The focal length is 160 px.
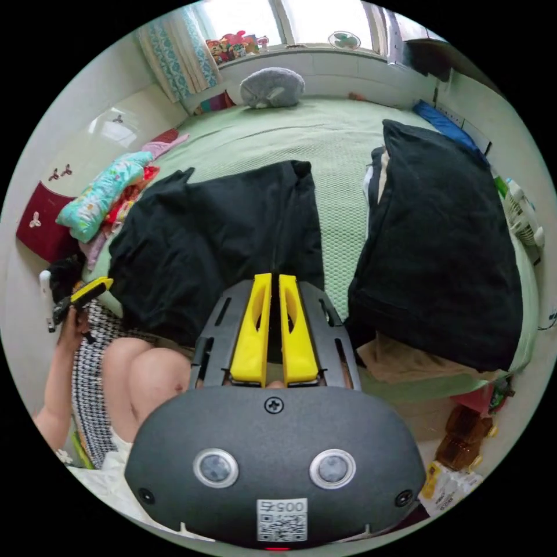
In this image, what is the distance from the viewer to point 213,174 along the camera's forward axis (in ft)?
1.183

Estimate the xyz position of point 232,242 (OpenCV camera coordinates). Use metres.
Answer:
(-0.078, -0.063, 0.251)

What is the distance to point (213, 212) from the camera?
27.4 cm

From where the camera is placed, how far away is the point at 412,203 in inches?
3.52

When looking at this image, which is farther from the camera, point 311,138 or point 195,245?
point 311,138

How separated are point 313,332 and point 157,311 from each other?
0.318m

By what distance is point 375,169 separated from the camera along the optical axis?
213mm

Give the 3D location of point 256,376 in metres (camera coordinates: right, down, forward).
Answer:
(-0.009, 0.039, 0.058)

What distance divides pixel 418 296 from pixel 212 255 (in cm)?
27.2

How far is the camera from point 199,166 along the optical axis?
0.401 meters

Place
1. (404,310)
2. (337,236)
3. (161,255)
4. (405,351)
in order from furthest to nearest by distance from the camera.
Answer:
(161,255)
(337,236)
(405,351)
(404,310)

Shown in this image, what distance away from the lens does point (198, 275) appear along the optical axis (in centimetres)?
25.0

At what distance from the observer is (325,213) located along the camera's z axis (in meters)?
0.248

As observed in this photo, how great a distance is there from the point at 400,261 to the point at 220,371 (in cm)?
12.2

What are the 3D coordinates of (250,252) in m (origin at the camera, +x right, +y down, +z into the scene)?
(-0.045, -0.044, 0.240)

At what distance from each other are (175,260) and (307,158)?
0.371 meters

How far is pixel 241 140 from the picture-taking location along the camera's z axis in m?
0.421

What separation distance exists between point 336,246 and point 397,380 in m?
0.193

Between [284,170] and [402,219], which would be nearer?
[402,219]

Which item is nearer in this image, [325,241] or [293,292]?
[293,292]

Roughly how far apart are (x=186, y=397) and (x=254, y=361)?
3.1 cm

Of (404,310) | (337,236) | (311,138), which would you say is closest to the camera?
(404,310)

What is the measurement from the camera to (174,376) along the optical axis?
207 millimetres
